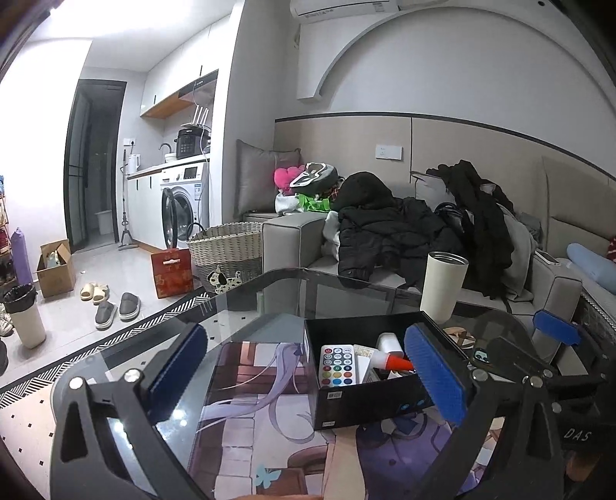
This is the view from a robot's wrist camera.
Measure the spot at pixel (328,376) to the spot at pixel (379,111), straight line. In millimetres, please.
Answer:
1619 mm.
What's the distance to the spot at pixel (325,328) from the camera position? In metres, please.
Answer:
0.292 m.
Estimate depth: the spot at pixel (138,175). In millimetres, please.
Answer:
2003 mm.
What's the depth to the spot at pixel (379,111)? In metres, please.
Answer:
1.321 m.
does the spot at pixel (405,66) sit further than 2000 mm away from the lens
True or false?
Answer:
False.
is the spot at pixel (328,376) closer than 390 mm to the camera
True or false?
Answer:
True.
